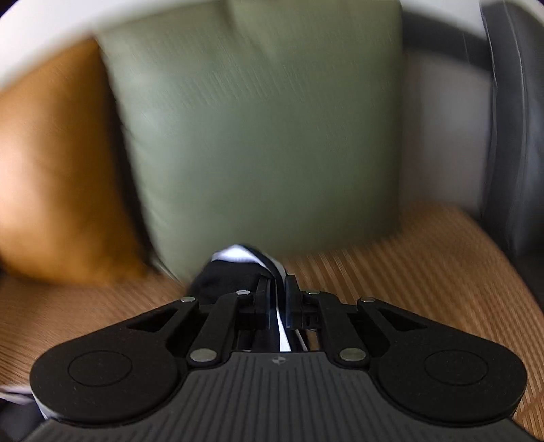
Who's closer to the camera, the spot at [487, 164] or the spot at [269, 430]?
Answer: The spot at [269, 430].
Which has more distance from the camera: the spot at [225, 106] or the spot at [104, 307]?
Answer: The spot at [104, 307].
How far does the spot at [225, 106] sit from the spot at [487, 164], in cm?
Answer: Roughly 57.3 centimetres.
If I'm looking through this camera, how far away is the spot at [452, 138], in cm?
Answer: Roughly 42.0 centimetres.
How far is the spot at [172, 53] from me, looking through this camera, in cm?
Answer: Roughly 23.4 centimetres.
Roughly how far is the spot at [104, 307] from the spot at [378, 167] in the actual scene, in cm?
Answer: Roughly 48.1 centimetres.
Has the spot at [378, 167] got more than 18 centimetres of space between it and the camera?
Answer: Yes.
